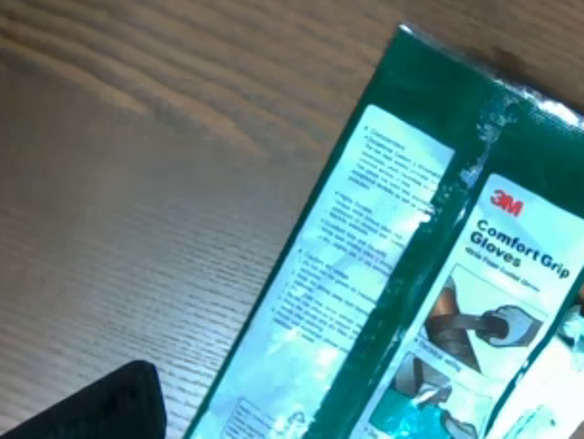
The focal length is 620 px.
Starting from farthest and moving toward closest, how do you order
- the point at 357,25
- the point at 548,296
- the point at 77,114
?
the point at 77,114
the point at 357,25
the point at 548,296

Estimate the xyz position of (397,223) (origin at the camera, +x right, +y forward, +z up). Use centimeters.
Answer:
(5.2, 30.0, -0.2)

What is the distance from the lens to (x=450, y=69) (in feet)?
0.967

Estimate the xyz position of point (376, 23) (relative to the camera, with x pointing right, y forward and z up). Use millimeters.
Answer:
(43, 308, 99)

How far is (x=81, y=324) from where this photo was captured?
1.130ft

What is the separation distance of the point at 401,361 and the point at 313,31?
168mm

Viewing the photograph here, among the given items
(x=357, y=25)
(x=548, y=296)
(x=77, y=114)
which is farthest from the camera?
(x=77, y=114)

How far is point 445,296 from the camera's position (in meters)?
0.289

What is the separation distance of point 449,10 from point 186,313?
0.204 meters

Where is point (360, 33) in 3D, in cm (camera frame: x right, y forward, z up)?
(3.5, 30.9, 9.4)

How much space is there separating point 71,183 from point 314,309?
137 millimetres

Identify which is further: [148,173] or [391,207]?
[148,173]

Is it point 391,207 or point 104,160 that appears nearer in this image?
point 391,207

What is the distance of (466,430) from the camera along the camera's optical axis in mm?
287

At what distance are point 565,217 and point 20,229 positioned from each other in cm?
27.0

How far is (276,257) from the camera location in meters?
0.327

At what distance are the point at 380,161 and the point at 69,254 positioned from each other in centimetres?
16.3

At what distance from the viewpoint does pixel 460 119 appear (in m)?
0.291

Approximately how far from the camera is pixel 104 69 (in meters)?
0.328

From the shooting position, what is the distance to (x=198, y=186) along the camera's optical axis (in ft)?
1.079

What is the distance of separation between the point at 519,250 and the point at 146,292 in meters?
0.188

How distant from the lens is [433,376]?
0.290 m

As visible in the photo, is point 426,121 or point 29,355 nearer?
point 426,121
